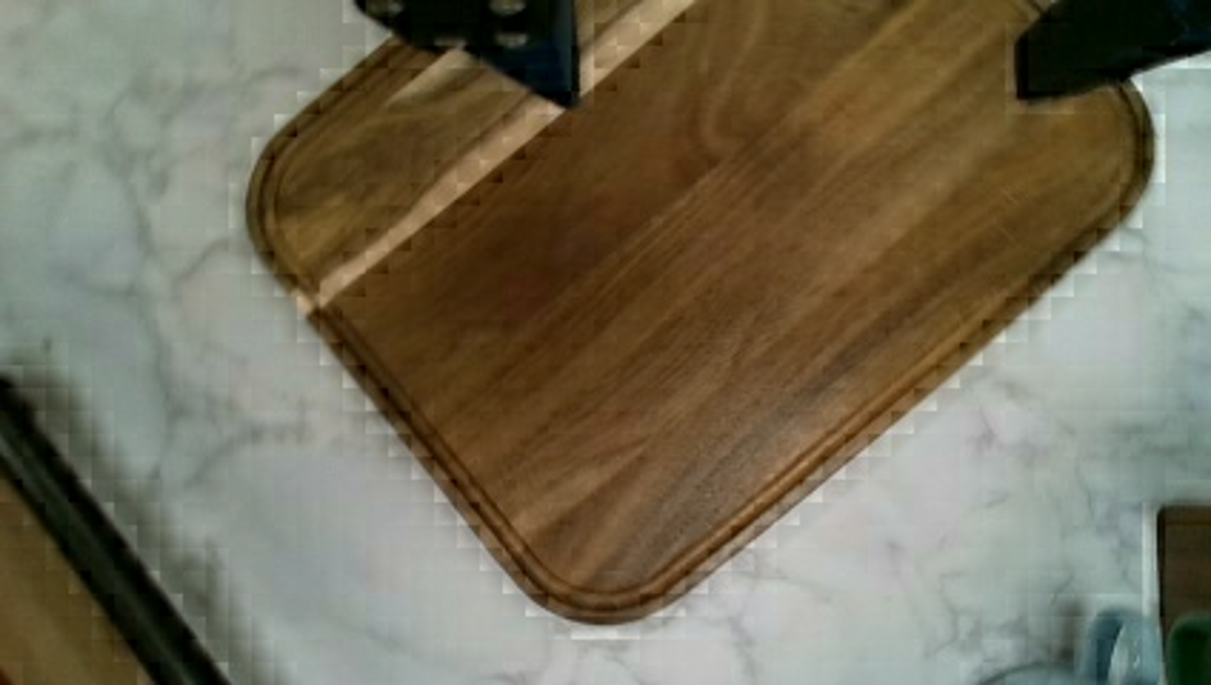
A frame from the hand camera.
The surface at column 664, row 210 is 1.5 cm above the work surface.
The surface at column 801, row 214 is 1.6 cm above the work surface.
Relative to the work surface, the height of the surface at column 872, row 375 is 1.5 cm.
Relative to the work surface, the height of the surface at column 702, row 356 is 1.5 cm.
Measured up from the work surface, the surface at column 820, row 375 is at 1.5 cm.
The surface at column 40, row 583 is 7.5 cm above the work surface.
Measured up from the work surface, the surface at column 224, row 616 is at 0.0 cm.
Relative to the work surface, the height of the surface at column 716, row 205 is 1.6 cm.
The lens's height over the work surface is 44.4 cm.
